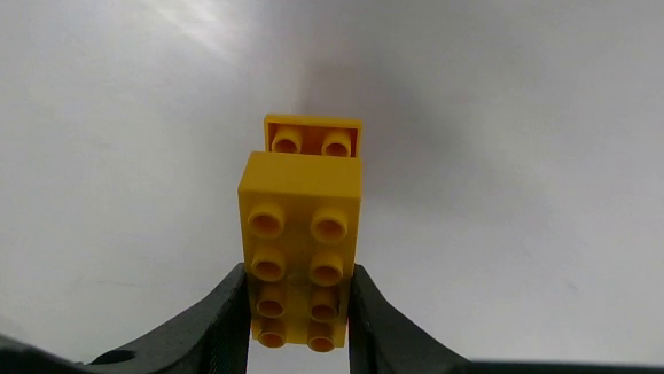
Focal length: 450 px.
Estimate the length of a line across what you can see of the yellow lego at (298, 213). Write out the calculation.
Physical span ≈ 7.3 cm
Edges: (290, 343), (304, 117)
Apparent span = √((304 − 290)² + (343 − 117)²) = 226 px
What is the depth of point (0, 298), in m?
0.252
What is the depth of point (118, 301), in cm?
25.7
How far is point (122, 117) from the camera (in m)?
0.192
